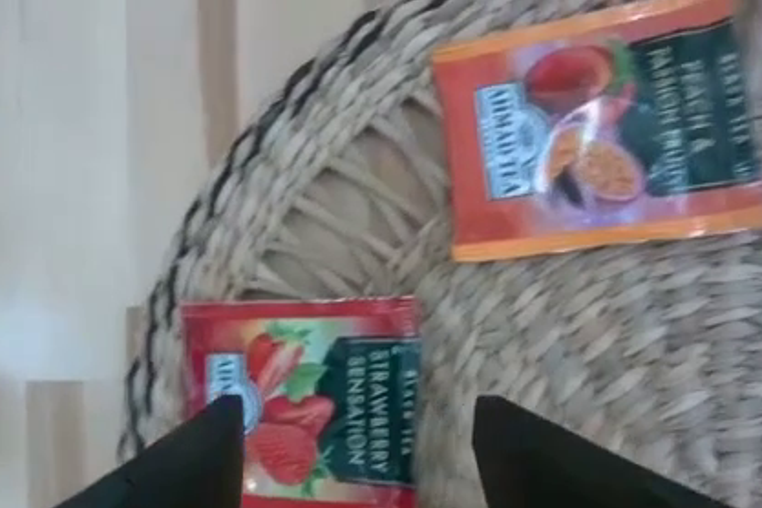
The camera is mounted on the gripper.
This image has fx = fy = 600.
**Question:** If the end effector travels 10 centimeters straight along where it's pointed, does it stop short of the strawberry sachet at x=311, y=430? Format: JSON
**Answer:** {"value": false}

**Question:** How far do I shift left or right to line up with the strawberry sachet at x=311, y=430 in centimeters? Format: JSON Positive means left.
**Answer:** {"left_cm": 0.8}

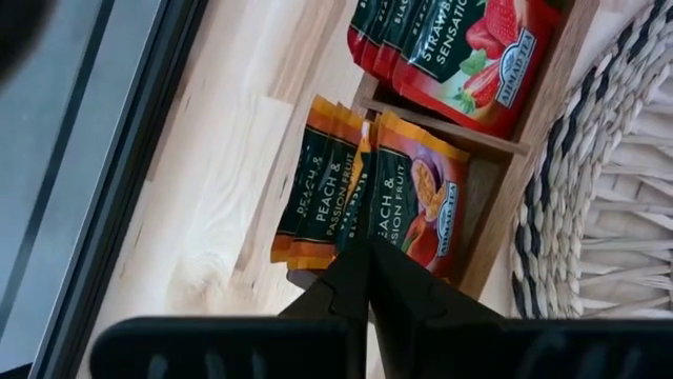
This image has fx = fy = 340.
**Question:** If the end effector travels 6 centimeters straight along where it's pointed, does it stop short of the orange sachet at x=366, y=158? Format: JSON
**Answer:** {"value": false}

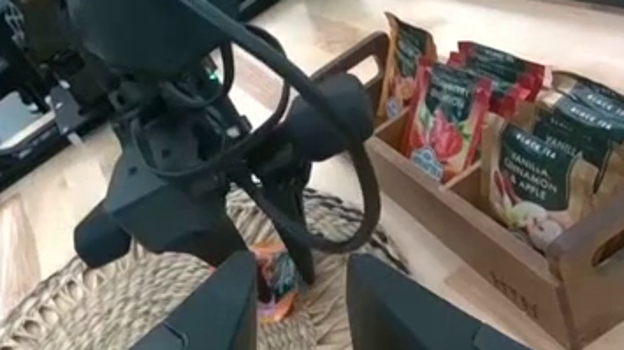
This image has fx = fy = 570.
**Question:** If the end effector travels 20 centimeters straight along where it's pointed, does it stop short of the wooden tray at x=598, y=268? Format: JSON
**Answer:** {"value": false}

